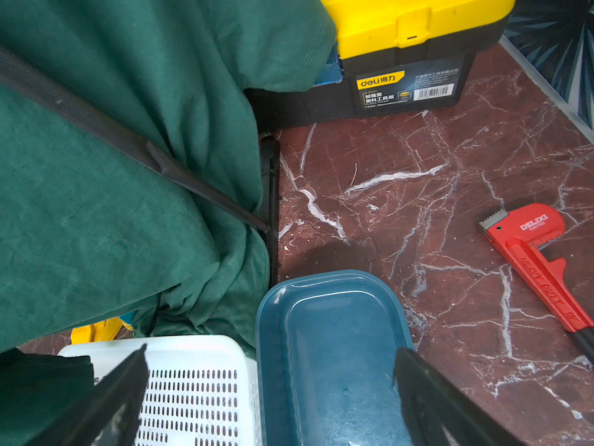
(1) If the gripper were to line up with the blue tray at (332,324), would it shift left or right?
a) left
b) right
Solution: b
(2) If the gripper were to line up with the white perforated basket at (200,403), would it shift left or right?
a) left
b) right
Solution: a
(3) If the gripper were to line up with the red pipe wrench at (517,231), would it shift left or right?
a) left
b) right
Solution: b
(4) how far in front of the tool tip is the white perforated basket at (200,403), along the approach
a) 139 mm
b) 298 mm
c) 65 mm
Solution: a
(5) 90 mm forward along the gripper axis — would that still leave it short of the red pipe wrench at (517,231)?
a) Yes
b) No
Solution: a
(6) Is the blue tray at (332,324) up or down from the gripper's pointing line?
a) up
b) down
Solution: b
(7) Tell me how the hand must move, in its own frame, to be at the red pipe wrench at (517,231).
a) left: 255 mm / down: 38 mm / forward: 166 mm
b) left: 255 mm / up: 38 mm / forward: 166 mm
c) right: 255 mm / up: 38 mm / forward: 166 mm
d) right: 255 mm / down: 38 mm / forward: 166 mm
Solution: d
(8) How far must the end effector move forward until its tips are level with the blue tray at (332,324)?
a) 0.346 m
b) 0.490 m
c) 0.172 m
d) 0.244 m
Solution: c
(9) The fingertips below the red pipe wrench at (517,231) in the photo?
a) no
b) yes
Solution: b
